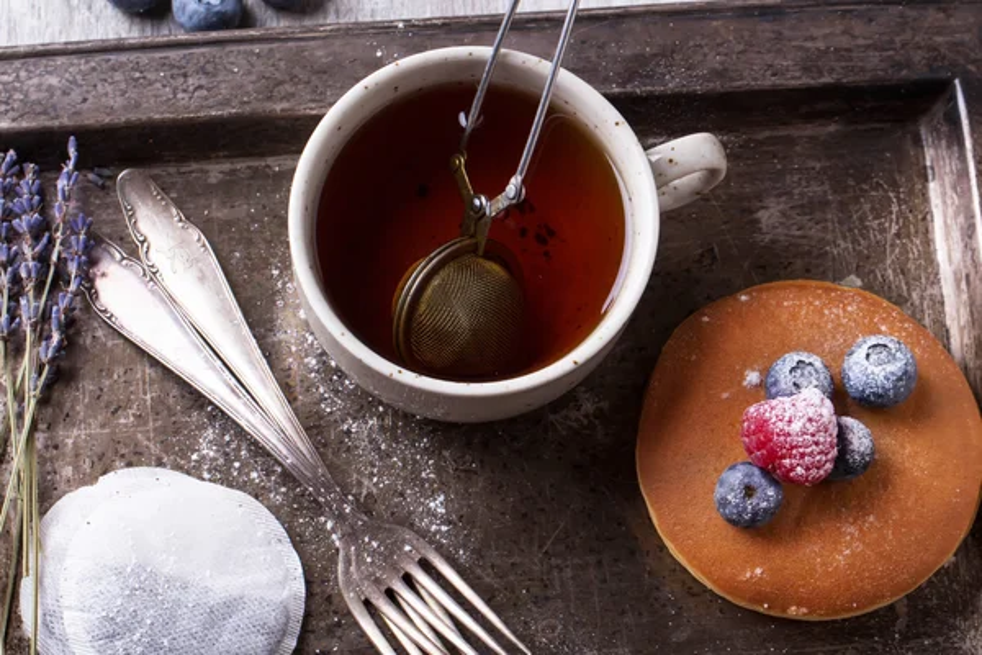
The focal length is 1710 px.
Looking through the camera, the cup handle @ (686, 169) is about 359mm away.
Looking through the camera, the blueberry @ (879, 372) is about 379mm away.
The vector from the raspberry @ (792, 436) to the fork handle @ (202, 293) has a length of 138mm.
